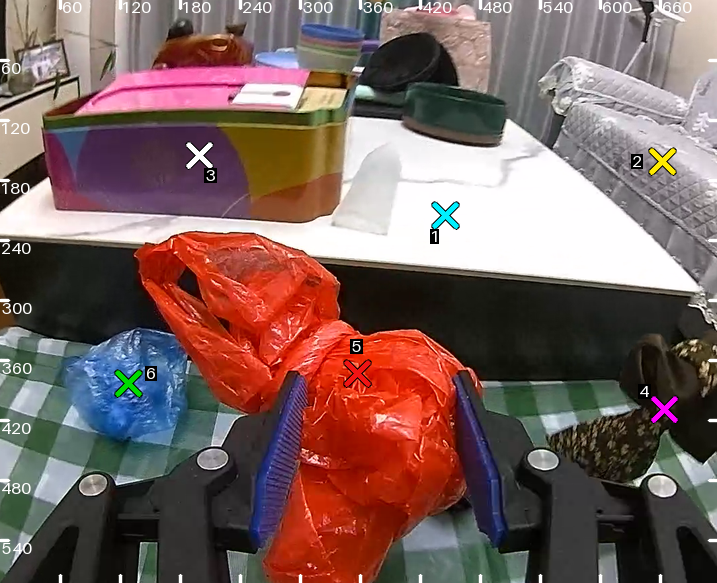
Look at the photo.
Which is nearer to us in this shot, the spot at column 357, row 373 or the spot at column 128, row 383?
The spot at column 357, row 373.
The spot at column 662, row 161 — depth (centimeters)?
84.3cm.
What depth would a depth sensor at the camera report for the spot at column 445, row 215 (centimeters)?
30.3cm.
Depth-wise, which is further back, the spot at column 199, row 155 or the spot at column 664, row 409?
The spot at column 199, row 155.
